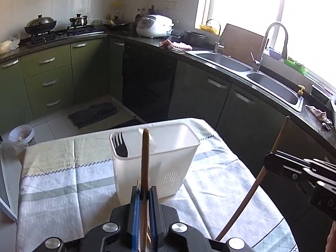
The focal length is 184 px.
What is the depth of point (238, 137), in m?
0.967
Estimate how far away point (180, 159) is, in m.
0.304
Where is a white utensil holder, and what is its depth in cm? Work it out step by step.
Position in the image: (168, 167)
Edges: (113, 167), (194, 155)
Apparent span = √((194 − 113)² + (167 − 155)²) = 82 px
Actual span ≈ 13.8 cm
Depth = focal length × actual span / apparent span = 184 × 13.8 / 82 = 31.0 cm
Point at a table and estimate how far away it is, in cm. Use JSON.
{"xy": [49, 190], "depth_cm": 37.8}
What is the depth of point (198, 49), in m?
1.229
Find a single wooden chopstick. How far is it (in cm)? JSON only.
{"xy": [145, 160], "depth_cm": 12.7}
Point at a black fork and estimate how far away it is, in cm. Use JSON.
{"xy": [121, 144], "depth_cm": 30.5}
